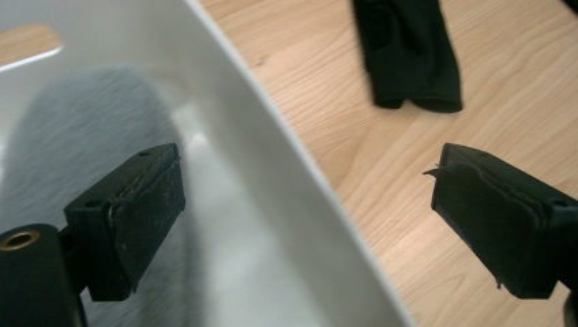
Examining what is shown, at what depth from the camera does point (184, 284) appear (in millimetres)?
185

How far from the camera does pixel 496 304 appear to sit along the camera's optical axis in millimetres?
219

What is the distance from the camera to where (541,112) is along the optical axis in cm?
29.5

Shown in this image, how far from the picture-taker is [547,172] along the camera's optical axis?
0.269 m

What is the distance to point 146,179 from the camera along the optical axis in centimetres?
7.5

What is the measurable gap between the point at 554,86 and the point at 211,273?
38.6 centimetres

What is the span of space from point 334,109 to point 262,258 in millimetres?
132

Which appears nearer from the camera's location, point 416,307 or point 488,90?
point 416,307

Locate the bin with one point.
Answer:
(273, 169)

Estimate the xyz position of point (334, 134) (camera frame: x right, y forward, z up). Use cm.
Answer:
(3.8, 24.1, 2.3)

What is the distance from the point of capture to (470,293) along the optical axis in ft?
0.715

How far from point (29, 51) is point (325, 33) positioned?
0.232 metres

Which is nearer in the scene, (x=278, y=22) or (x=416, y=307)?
(x=416, y=307)

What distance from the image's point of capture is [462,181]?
8.2 cm

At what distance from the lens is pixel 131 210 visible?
2.66 inches

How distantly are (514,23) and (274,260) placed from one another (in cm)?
37.6

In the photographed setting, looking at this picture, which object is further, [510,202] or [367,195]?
[367,195]

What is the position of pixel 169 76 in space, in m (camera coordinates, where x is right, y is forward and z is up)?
(-0.091, 0.227, 0.067)
